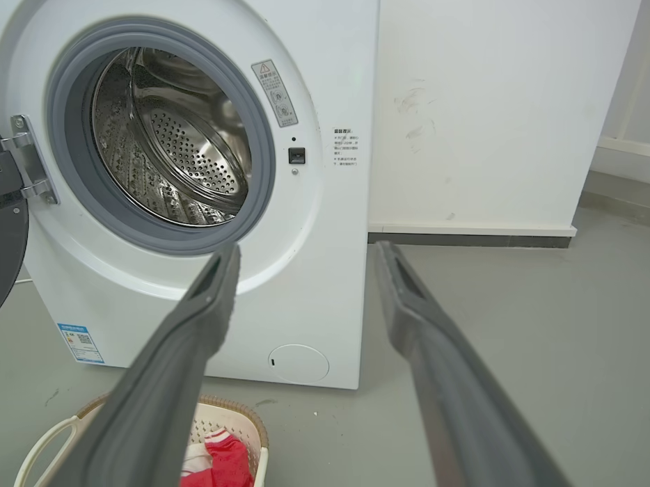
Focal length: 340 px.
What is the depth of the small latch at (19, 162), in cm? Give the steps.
Physical span ≈ 11.6 cm
Edge pixels: (1, 138), (49, 203)
Apparent span = √((49 - 1)² + (203 - 138)²) = 81 px
Distance from the camera = focal length · physical span / apparent span = 340 · 11.6 / 81 = 48.7 cm
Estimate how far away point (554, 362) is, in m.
0.711
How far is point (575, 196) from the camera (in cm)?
98.7
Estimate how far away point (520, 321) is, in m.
0.816
